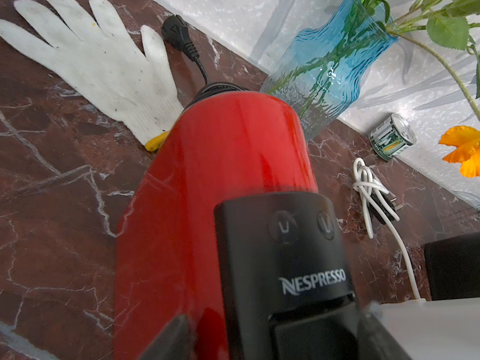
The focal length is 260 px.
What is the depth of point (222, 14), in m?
0.44
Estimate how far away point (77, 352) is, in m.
0.20
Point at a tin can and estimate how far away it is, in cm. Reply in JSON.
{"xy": [392, 136], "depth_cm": 53.9}
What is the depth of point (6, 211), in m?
0.21
